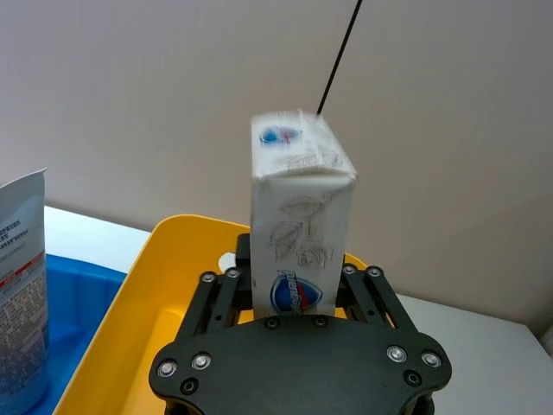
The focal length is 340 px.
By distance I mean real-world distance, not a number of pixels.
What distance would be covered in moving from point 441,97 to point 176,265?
306 millimetres

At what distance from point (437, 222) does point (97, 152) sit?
416mm

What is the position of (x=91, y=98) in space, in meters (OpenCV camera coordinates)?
(-0.196, -0.113, 0.353)

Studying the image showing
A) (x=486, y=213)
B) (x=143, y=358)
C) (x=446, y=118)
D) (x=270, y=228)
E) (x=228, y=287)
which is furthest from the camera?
(x=486, y=213)

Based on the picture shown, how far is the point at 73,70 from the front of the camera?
0.338 meters

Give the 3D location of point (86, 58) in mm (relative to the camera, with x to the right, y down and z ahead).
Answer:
(-188, -146, 331)

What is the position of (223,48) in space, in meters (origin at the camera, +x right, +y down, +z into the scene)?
(-0.053, -0.152, 0.325)

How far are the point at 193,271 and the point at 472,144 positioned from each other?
12.56 inches

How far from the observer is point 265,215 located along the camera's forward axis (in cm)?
11.1

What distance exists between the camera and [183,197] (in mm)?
415

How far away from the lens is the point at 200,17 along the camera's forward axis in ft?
1.020

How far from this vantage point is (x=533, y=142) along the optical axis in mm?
360

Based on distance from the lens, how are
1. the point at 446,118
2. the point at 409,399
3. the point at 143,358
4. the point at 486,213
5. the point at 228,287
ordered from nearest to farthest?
the point at 409,399, the point at 228,287, the point at 143,358, the point at 446,118, the point at 486,213

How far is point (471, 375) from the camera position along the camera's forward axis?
39.0 cm

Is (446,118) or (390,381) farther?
(446,118)

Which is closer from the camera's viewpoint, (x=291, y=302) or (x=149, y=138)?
(x=291, y=302)

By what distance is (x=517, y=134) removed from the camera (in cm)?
35.7

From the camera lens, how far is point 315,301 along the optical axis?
0.133 metres

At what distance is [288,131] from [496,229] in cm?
40.3

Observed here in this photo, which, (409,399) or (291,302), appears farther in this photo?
(291,302)

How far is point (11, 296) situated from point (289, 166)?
181mm

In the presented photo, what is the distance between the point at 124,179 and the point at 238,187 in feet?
0.445

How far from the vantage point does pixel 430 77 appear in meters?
0.334
